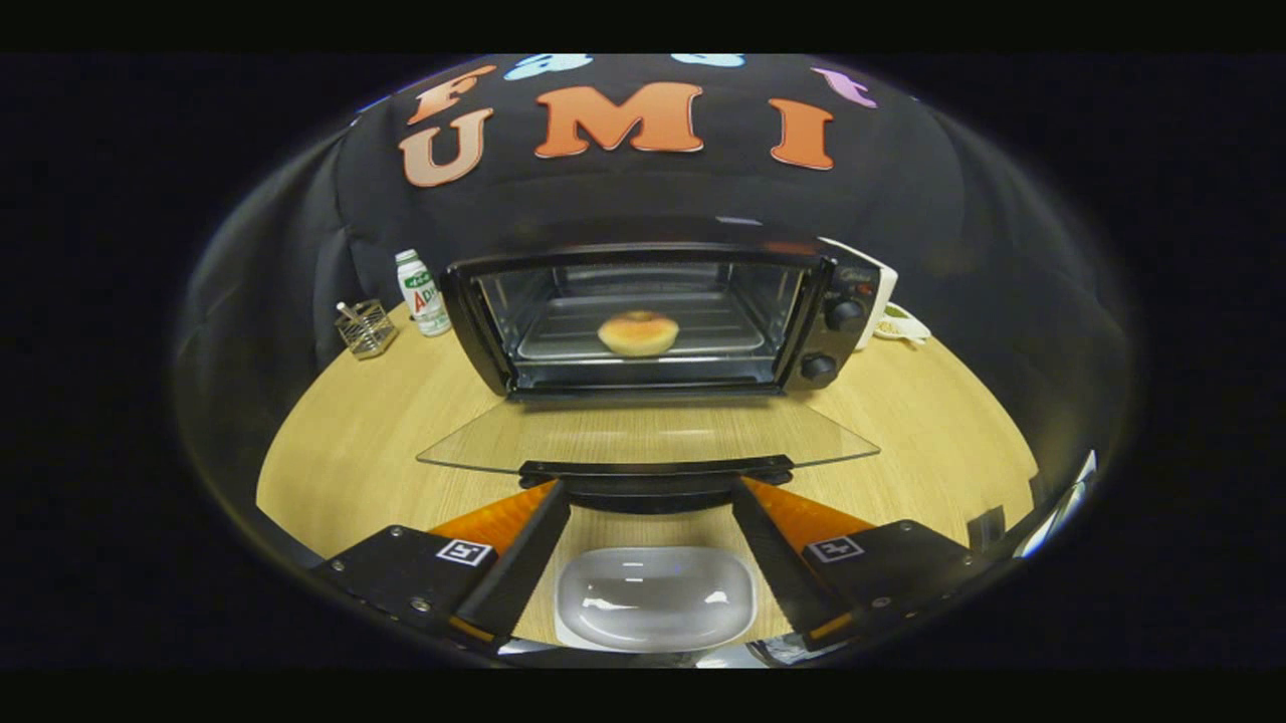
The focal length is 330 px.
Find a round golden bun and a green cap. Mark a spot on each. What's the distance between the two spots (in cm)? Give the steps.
Round golden bun: pixel (638, 332), depth ≈ 28.5 cm
Green cap: pixel (408, 256), depth ≈ 38.9 cm
Difference in the image plane ≈ 42.3 cm
Depth difference = 38.9 − 28.5 = 10.4 cm
Total distance = √(difference in the image plane² + depth difference²) = √(42.3² + 10.4²) = 43.6 cm
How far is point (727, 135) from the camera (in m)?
0.563
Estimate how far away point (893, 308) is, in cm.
59.8
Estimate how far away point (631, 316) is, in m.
0.300
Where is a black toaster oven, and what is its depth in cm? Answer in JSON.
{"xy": [643, 259], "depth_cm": 22.5}
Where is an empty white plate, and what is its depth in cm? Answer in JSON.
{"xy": [655, 597], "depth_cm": 17.6}
